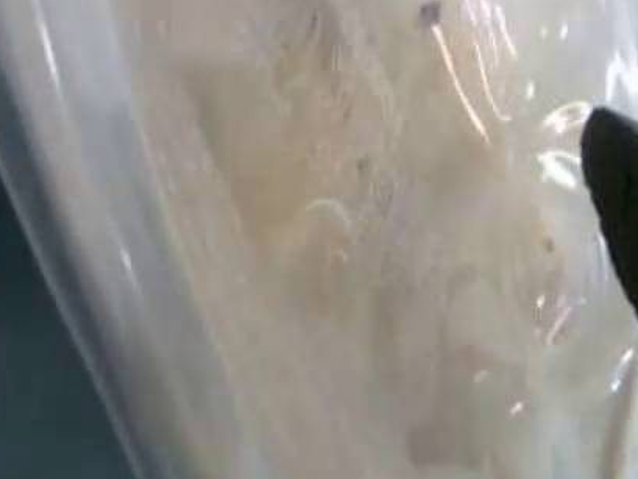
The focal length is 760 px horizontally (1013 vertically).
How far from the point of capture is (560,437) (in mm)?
172

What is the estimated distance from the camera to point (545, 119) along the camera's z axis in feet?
0.592

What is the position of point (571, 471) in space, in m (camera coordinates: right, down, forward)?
(0.052, 0.036, 0.171)

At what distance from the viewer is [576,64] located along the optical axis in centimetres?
17.9

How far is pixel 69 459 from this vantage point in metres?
0.144

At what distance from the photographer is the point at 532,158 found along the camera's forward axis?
0.181 meters

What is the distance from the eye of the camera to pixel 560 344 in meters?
0.177

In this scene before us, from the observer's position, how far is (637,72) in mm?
182

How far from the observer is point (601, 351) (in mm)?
179

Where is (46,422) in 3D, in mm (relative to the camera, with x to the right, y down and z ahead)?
(-51, 26, 140)

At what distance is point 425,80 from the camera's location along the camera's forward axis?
6.95 inches
